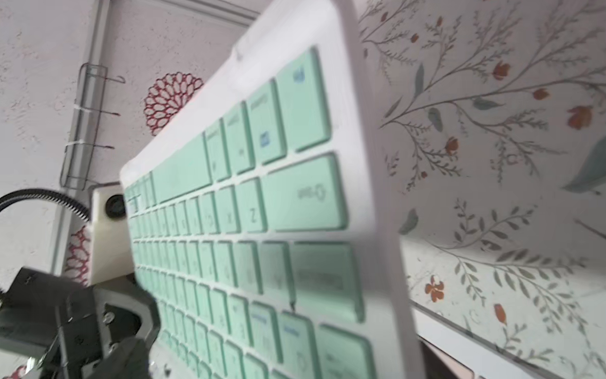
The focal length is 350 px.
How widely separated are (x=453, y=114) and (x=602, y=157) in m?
0.10

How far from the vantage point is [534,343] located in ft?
0.64

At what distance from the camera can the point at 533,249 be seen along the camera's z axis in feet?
0.65

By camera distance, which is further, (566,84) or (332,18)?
(566,84)

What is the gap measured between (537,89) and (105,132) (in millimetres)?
759

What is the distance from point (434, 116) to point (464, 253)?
9.8 cm

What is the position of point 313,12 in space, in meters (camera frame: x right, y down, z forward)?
(0.002, -0.029, 0.060)

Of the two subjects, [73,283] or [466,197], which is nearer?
[466,197]

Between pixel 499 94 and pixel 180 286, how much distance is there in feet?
0.70

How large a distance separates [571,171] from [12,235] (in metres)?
0.87

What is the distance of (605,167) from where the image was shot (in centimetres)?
17.2

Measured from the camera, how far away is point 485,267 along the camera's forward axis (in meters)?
0.22

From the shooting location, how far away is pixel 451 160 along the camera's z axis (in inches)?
9.98

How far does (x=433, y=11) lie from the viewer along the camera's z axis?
0.28 metres

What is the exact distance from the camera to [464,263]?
23.6 centimetres

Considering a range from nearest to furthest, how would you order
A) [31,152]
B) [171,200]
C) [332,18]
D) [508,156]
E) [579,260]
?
[332,18], [171,200], [579,260], [508,156], [31,152]

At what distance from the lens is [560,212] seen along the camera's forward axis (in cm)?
18.7

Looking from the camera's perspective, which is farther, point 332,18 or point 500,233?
point 500,233

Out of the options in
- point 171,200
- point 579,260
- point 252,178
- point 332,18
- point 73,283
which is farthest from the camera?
point 73,283

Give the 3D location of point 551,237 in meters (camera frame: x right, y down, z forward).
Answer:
(0.126, 0.022, 0.191)

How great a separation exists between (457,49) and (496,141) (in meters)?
0.08

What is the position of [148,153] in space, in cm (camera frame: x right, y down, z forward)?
(-8.4, -1.9, 17.8)

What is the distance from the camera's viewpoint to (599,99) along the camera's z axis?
176 mm
